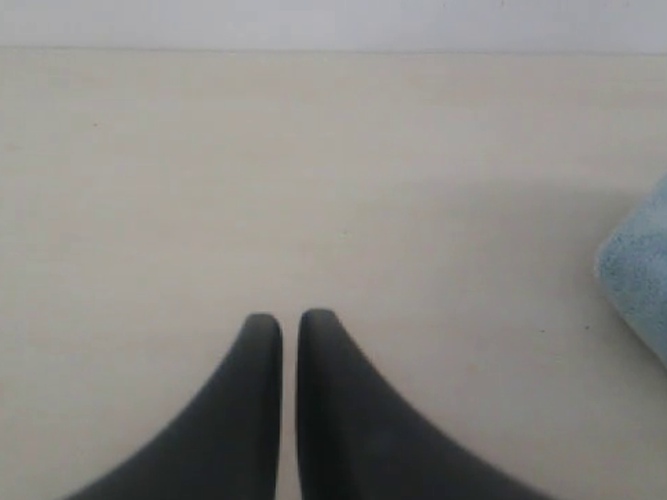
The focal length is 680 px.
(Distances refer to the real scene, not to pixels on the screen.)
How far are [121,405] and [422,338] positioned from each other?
153 millimetres

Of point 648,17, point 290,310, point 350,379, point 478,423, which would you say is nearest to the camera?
point 350,379

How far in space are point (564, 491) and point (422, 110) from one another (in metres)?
0.353

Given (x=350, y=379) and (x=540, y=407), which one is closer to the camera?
(x=350, y=379)

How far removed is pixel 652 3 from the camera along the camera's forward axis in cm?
63.4

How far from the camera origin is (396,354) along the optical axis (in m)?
0.346

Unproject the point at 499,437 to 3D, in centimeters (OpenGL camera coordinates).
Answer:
(7.3, -8.2, -31.2)

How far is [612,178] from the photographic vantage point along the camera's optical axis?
19.14 inches

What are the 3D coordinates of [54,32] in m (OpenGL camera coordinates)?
(-0.283, 0.221, -0.664)

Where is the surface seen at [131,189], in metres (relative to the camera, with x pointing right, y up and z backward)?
(-0.143, 0.043, -0.472)

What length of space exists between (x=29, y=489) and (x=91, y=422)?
0.038 meters

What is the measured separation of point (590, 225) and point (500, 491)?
0.404 meters

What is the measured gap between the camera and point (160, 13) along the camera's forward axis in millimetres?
649

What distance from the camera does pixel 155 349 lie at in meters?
0.352

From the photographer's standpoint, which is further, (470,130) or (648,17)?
(648,17)

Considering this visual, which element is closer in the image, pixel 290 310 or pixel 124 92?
pixel 290 310

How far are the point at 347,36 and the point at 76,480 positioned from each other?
497mm

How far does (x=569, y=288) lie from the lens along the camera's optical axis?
0.393 metres

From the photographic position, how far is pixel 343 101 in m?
0.585

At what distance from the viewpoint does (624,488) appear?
0.289 m

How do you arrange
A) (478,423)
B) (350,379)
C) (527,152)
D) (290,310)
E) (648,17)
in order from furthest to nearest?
(648,17) → (527,152) → (290,310) → (478,423) → (350,379)

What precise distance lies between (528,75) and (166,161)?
1.121 feet

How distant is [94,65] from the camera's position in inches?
25.43
